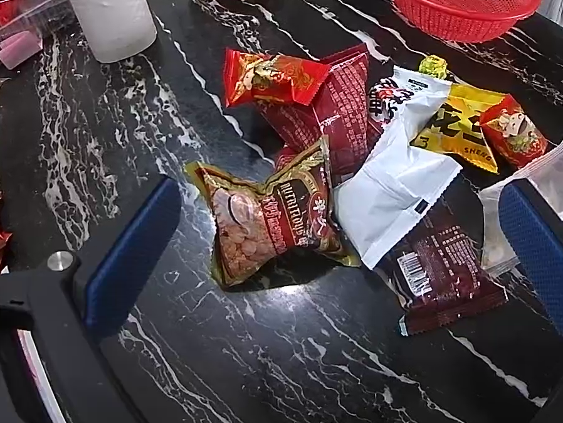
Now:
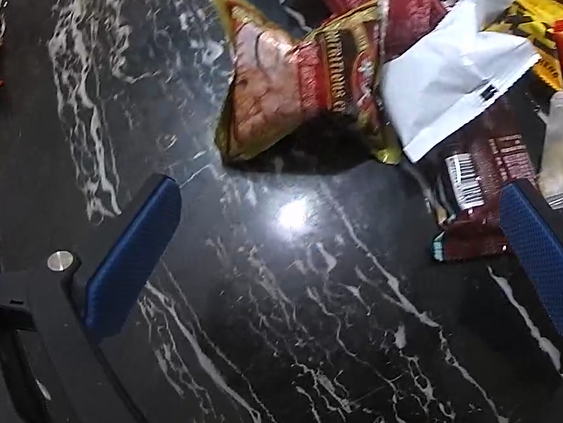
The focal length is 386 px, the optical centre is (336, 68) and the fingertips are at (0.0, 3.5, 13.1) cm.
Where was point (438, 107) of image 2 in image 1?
[382, 224]
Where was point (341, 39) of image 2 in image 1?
[294, 190]
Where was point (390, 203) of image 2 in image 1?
[360, 297]
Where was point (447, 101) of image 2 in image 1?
[389, 218]
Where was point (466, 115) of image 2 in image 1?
[406, 226]
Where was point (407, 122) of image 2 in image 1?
[360, 238]
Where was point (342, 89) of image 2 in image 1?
[302, 228]
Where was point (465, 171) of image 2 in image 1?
[414, 266]
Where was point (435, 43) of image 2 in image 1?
[372, 171]
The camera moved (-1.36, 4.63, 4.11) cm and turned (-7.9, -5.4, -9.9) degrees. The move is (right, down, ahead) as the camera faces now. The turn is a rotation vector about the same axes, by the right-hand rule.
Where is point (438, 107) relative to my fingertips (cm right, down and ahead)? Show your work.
Match in image 1: (382, 224)
Lens distortion: too large to triangulate
Estimated depth ≈ 17.0 cm
Right of the camera = (x − centre x) × depth / focal length = (438 − 336) × 17.0 / 386 = 4.5 cm
Down from the camera = (y − centre y) × depth / focal length = (107 − 68) × 17.0 / 386 = 1.7 cm
Offset = (right, down, depth) − fingertips = (4.5, 1.7, 17.0) − (0.0, 3.5, 13.1) = (4.5, -1.8, 3.9) cm
Would the fingertips close on that exact spot? no
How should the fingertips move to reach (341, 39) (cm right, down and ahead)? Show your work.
Match in image 1: (294, 190)
Lens distortion: small
Corrected for the turn = (294, 190) rotated by (7.9, 5.4, 9.9) degrees = (316, 128)
Parallax in y = 128 − 39 = 89 px
Pixels from centre = 128 − 68 = 60 px
Depth = (focal length × move down − pixels from centre × move ahead) / parallax = (386 × 4.63 − 60 × 4.11) / 89 = (1787.18 − 246.6) / 89 = 1540.58 / 89 = 17.3 cm
Right of the camera = (x − centre x) × depth / focal length = (341 − 336) × 17.3 / 386 = 0.2 cm
Down from the camera = (y − centre y) × depth / focal length = (39 − 68) × 17.3 / 386 = -1.3 cm
Offset = (right, down, depth) − fingertips = (0.2, -1.3, 17.3) − (0.0, 3.5, 13.1) = (0.2, -4.8, 4.2) cm
Would the fingertips close on that exact spot? no
